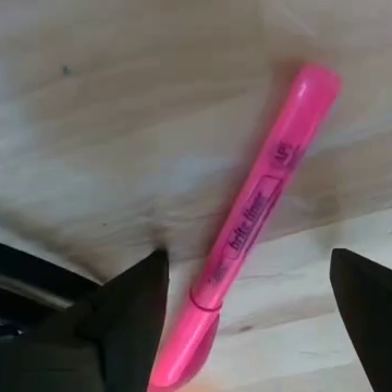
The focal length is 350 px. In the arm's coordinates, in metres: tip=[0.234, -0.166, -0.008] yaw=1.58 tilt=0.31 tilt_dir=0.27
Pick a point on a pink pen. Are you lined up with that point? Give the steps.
Pink pen: pixel (258, 212)
Going straight down, the gripper lands at: (246, 257)
Offset right in the picture ≈ 0.001 m
Offset up in the picture ≈ 0.023 m
Picture right, in the arm's axes = (cos(yaw), sin(yaw)) = (cos(1.58), sin(1.58)) = (-0.009, 1.000)
Picture up, in the arm's axes = (-sin(yaw), cos(yaw)) = (-1.000, -0.009)
Move = offset right · picture right + offset up · picture up = 0.001 · (-0.009, 1.000) + 0.023 · (-1.000, -0.009) = (-0.023, 0.001) m
New position = tip + move = (0.234, -0.166) + (-0.023, 0.001) = (0.211, -0.165) m
Length of the move = √((-0.023)² + 0.001²) = 0.023 m
Lined up (within 0.02 m)? 0.023 ≥ 0.02, so no
